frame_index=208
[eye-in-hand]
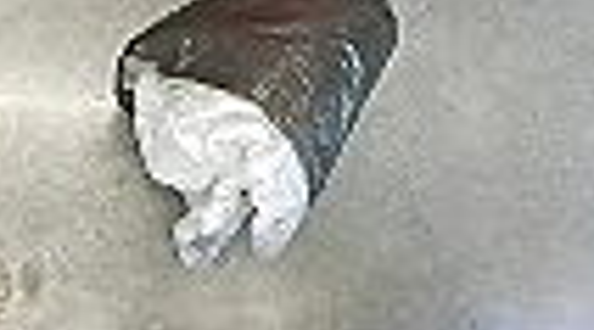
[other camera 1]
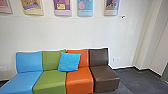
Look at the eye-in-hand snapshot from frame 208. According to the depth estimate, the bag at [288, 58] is 55.0 centimeters from the camera.
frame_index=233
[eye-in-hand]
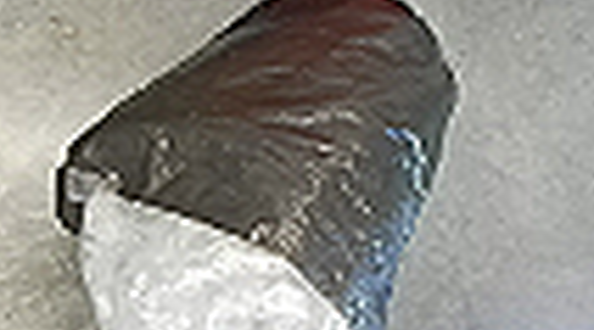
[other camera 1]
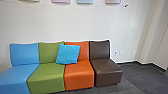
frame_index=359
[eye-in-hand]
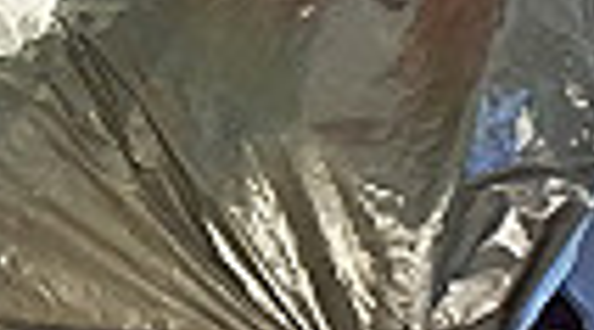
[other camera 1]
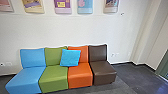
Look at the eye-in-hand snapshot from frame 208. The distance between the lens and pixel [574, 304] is 100.0 centimeters.
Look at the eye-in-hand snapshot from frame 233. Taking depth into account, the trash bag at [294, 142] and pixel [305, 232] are 6.3 centimeters apart.
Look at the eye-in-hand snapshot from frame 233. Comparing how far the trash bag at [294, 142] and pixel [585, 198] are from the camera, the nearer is the trash bag at [294, 142].
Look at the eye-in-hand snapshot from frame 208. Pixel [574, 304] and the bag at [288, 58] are 80.8 centimeters apart.
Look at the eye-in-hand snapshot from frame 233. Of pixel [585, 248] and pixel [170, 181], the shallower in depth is pixel [170, 181].
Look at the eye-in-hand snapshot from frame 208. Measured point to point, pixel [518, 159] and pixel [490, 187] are 10.1 centimeters apart.
